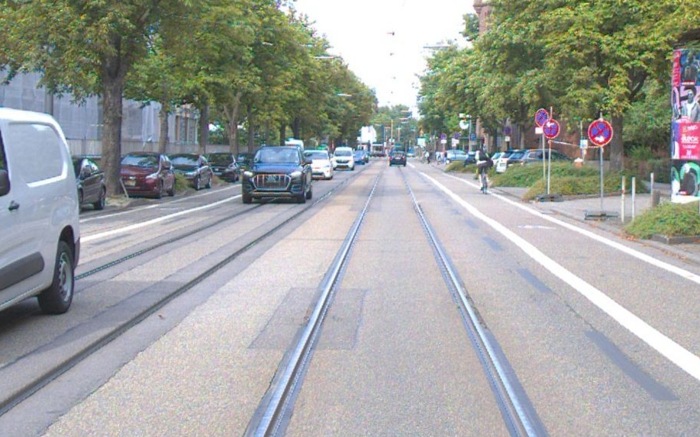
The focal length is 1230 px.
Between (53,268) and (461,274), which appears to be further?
(461,274)

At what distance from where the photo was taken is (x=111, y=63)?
124ft

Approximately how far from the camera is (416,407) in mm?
7510

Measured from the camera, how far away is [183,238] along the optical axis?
864 inches

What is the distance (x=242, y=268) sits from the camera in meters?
16.0

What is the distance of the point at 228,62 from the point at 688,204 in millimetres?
37422

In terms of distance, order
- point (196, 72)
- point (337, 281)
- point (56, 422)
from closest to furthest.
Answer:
point (56, 422)
point (337, 281)
point (196, 72)

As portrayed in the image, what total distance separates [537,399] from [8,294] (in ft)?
14.5

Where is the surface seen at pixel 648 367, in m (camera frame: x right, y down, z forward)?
(2.18, 1.04, 8.97)

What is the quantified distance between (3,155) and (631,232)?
1634 centimetres

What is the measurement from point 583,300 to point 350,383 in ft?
17.6

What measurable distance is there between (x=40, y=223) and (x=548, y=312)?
15.9 feet

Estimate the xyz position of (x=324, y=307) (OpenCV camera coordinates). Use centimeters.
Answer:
(-25, 83, 1214)

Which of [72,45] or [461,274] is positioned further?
[72,45]

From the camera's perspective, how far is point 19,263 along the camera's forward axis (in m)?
10.0

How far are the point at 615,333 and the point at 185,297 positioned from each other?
15.4 ft

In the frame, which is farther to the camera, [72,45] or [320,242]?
[72,45]

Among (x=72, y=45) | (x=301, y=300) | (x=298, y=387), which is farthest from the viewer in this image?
(x=72, y=45)

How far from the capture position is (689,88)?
2889 cm

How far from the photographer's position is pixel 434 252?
18.8m

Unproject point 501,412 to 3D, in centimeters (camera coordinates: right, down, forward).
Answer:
(90, 110, 734)

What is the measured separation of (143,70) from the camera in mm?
46087

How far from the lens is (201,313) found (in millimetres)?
11546
